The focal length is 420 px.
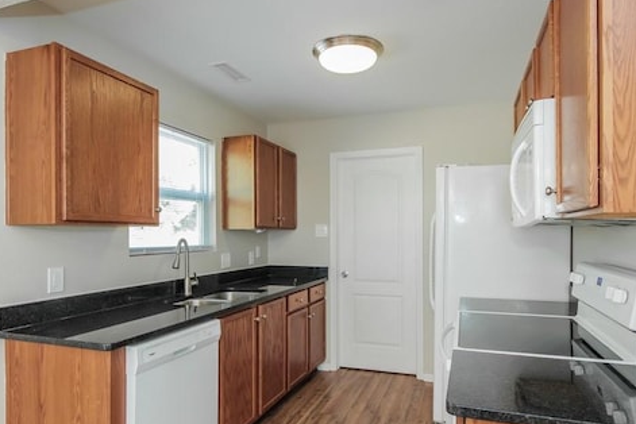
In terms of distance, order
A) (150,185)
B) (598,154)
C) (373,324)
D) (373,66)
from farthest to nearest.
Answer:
(373,324) > (373,66) > (150,185) > (598,154)

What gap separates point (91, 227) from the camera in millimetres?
2283

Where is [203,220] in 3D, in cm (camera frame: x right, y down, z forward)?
(-91, 7, 334)

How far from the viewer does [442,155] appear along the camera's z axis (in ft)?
12.2

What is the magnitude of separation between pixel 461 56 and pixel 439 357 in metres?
1.95

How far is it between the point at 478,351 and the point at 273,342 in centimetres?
176

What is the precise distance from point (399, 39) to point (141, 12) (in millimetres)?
1373

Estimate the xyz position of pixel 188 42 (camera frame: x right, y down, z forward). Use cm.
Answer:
(-74, -97, 245)

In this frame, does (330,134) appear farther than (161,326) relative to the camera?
Yes

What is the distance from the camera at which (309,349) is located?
3604mm

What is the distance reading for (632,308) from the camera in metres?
1.32

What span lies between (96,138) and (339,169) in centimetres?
244

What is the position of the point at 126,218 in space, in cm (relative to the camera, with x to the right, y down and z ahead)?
(-97, 3, 213)

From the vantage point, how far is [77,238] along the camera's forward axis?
7.27 feet

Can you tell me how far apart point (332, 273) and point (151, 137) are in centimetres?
227

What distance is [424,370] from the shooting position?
3676 millimetres

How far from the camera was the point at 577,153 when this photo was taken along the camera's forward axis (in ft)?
3.60

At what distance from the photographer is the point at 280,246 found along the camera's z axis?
13.8 feet

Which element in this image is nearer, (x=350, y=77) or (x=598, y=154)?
(x=598, y=154)

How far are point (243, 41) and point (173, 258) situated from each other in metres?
1.51

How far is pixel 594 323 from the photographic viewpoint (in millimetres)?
1707

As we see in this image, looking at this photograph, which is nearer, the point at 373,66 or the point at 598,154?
the point at 598,154

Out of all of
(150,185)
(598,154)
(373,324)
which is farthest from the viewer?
(373,324)
